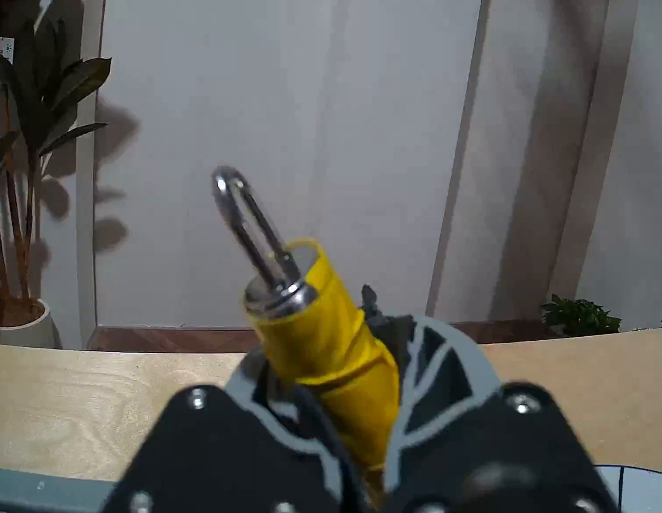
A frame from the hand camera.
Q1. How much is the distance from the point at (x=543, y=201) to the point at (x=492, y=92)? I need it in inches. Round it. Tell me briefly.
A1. Taking depth into account, the point at (x=543, y=201) and the point at (x=492, y=92) are 24 inches apart.

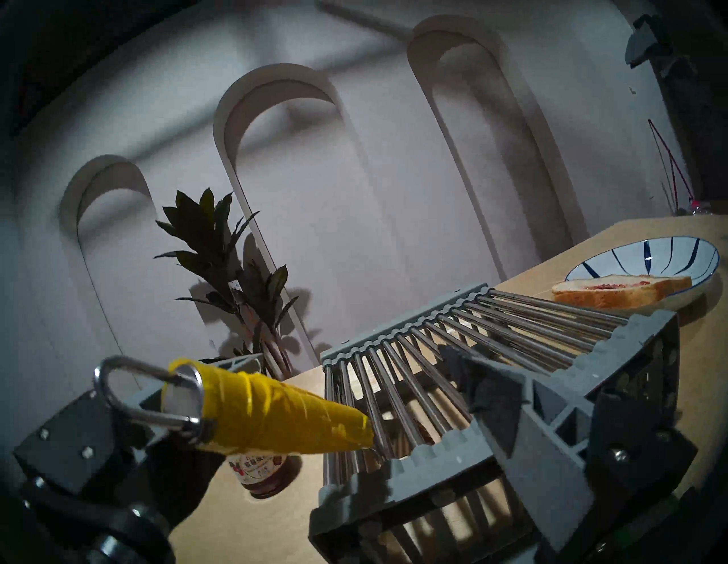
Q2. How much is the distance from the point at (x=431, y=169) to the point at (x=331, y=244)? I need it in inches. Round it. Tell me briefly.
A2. Taking depth into account, the point at (x=431, y=169) and the point at (x=331, y=244) are 31 inches apart.

